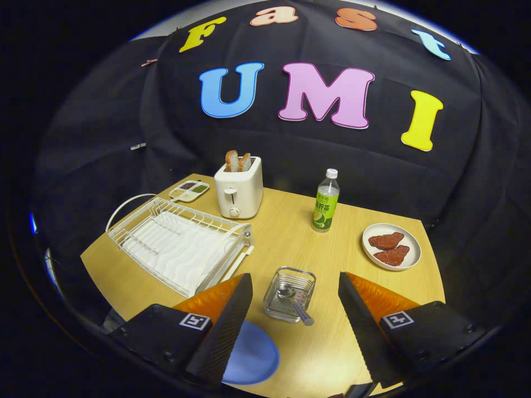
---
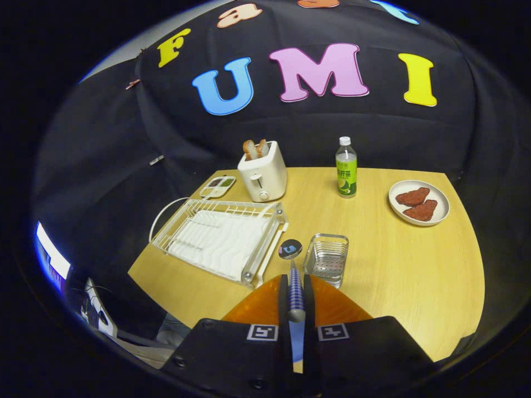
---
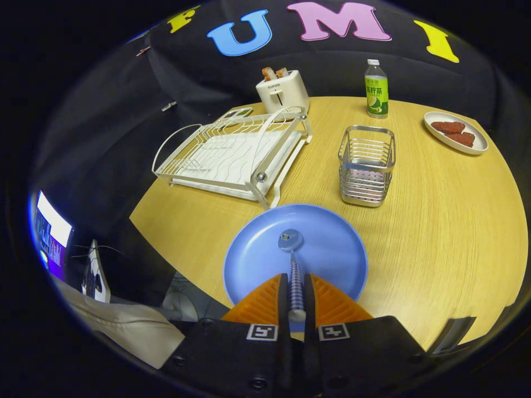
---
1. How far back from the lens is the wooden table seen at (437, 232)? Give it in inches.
6.4
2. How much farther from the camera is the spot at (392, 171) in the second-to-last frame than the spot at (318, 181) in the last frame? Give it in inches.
9.6
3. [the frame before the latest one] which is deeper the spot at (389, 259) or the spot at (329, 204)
spot at (329, 204)
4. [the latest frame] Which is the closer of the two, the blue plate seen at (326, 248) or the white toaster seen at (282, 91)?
blue plate
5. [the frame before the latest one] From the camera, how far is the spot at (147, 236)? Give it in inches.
38.4
